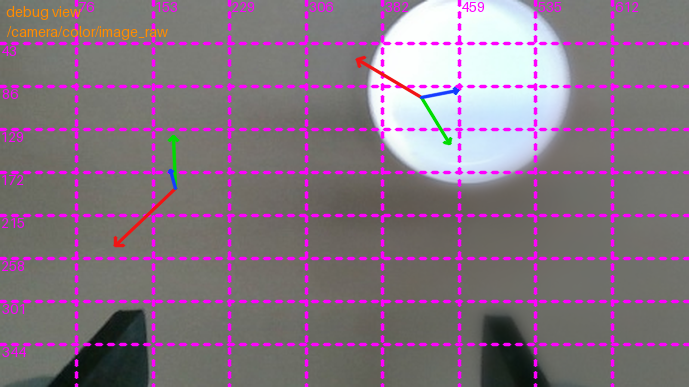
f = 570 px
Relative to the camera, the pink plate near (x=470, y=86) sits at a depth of fifty-six centimetres.
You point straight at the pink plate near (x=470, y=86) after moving twelve centimetres right and five centimetres up.
